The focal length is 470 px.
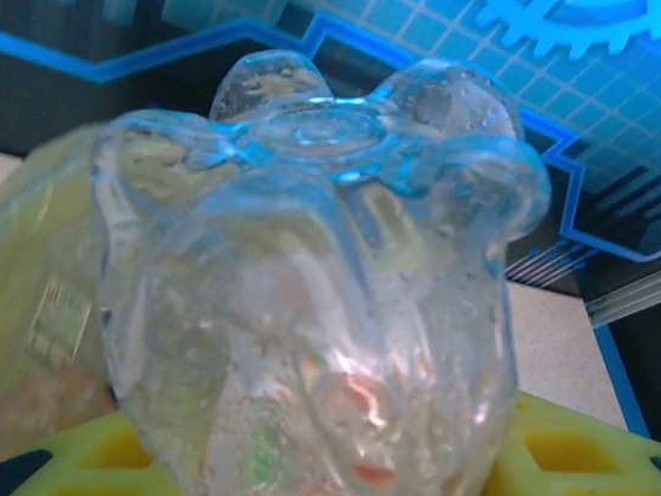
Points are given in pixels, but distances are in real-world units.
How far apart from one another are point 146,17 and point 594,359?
2.807 feet

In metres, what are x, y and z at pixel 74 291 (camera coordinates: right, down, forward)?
(-0.137, 0.023, 0.253)

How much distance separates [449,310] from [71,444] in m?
0.056

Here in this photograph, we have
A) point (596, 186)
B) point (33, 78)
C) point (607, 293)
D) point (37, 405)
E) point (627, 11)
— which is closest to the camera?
point (37, 405)

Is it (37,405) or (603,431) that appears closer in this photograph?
(603,431)

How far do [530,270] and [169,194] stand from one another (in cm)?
81.4

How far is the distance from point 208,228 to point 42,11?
428 millimetres

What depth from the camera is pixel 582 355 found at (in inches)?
31.98

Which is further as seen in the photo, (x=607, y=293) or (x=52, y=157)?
(x=607, y=293)

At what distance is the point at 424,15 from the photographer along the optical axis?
15.43 inches

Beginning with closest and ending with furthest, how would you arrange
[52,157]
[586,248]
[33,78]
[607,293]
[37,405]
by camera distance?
[52,157] → [37,405] → [33,78] → [586,248] → [607,293]

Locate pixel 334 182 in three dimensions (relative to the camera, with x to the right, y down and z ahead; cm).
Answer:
(0.1, -0.9, 6.7)

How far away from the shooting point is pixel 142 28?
39.2 centimetres

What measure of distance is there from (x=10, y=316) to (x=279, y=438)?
9.04 inches

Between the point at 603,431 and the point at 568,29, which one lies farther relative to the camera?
the point at 568,29

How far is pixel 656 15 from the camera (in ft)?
1.306

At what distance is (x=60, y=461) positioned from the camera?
6.3cm

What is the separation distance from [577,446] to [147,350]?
0.061m

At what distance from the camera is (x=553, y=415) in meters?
0.073

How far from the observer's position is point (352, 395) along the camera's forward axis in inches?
2.14

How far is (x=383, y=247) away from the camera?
6.1cm

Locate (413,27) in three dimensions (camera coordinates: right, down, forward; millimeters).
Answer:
(73, -194, 402)

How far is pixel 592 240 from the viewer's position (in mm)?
721
